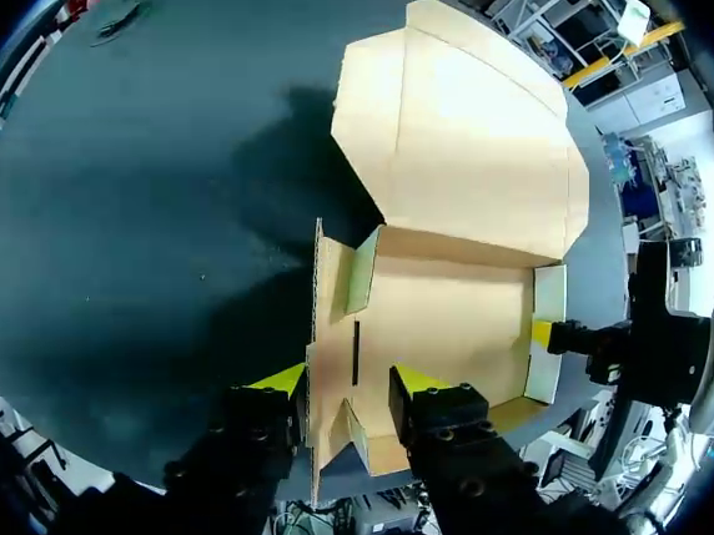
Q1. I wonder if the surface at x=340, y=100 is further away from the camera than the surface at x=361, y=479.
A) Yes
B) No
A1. B)

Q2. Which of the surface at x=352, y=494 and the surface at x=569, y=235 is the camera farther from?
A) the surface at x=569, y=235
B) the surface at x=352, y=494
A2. A)

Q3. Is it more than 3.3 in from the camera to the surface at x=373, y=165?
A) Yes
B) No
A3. A)

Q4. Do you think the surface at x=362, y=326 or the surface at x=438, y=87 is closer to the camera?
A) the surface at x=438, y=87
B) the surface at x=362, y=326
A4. A)

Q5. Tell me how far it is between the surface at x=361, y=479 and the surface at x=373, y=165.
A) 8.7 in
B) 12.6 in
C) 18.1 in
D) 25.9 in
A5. A)

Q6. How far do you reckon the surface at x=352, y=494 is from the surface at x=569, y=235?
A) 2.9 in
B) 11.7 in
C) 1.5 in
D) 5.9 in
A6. B)

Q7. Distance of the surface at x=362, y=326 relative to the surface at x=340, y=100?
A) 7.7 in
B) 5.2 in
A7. B)

